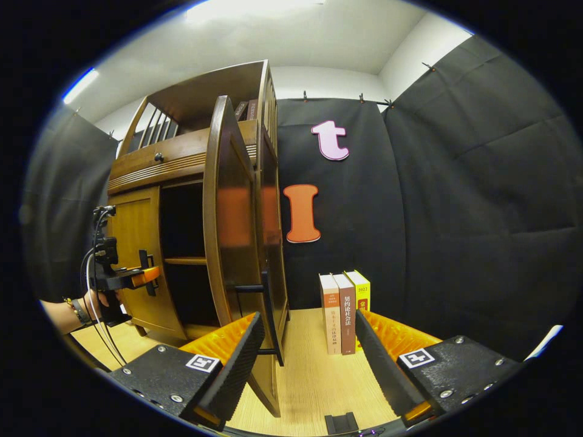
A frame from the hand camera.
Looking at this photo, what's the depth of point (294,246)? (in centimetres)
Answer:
71.7 centimetres.
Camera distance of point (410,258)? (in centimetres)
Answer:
64.9 centimetres.
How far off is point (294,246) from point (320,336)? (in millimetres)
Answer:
378 millimetres.
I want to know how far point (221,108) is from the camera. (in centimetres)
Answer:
11.5 centimetres.
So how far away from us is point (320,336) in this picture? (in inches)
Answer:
17.6 inches.
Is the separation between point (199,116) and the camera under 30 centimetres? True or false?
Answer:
False.
